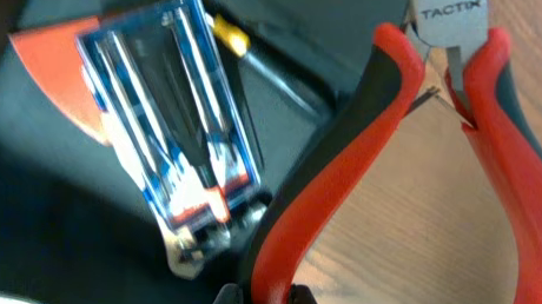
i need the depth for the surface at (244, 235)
About 10.8 inches from the camera.
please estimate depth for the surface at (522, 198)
It's about 3.0 inches away.
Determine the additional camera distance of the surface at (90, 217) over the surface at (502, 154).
About 7.0 inches further away.
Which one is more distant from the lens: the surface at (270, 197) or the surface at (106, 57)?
The surface at (270, 197) is farther.
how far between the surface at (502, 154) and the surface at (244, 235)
Around 8.5 inches.
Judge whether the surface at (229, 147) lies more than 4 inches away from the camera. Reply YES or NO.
YES
